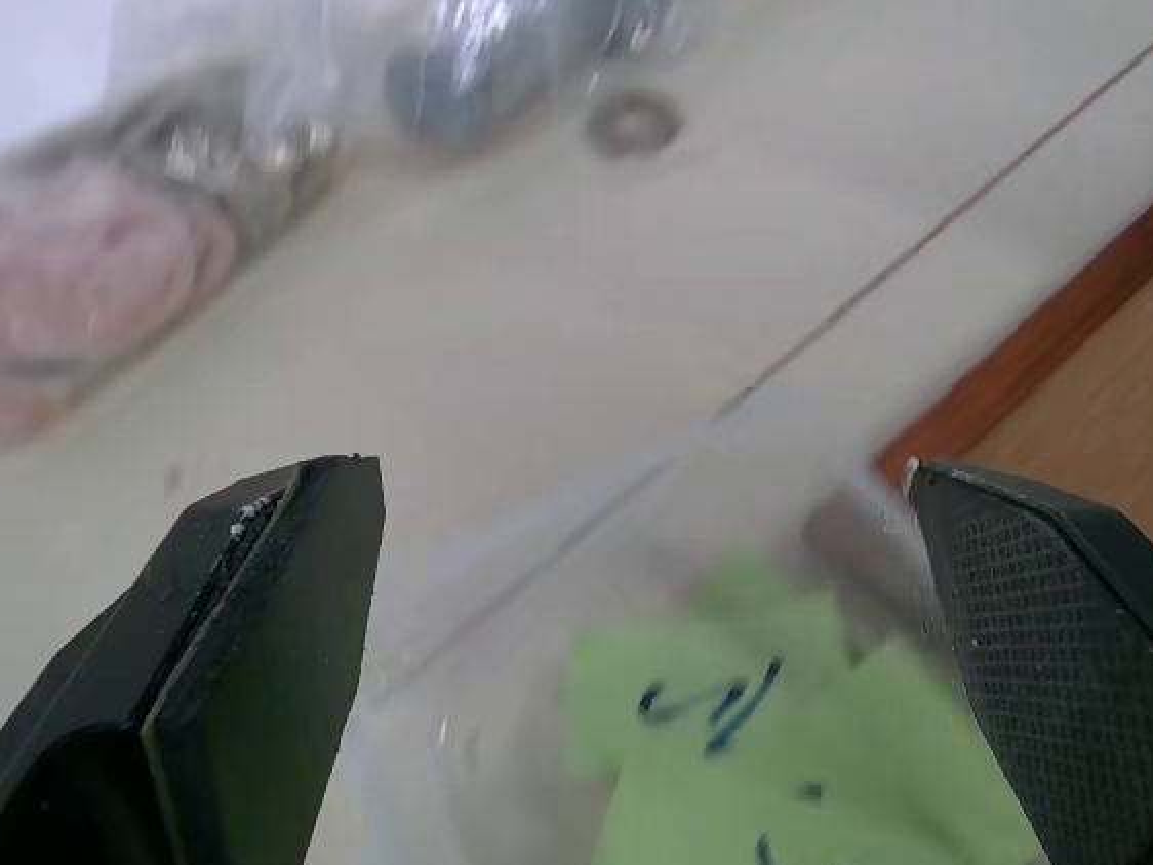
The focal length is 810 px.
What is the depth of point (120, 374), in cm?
34.9
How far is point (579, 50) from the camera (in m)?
0.403
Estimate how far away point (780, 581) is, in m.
0.214
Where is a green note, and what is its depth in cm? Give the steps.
Position in the image: (688, 685)
Opposite edges: (566, 708), (848, 665)
Size in the image = √((848 - 566)² + (708 - 665)²) = 285 px
Physical size ≈ 7.1 cm
Depth = focal length · physical size / size in the image = 810 · 7.1 / 285 = 20.2 cm
